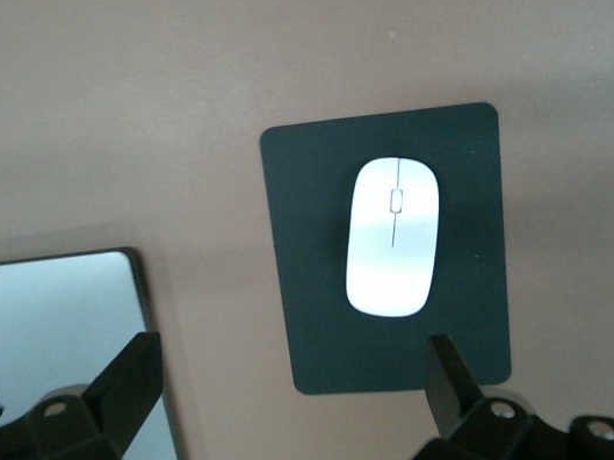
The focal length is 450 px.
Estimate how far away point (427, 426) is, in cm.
34.9
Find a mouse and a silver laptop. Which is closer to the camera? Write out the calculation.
Mouse: pixel (394, 223), depth ~ 29.6 cm
Silver laptop: pixel (35, 326), depth ~ 35.1 cm
Comparison: 29.6 < 35.1
Answer: mouse
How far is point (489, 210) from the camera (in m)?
0.314
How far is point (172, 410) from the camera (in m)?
0.365
